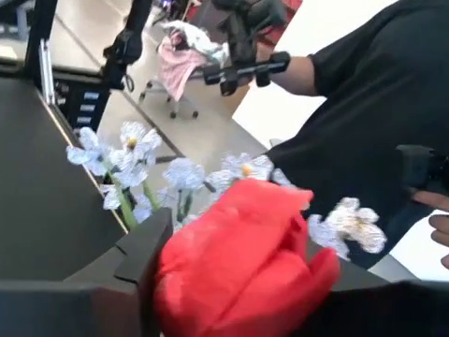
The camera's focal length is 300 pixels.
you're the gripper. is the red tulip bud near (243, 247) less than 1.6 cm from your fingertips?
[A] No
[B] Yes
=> A
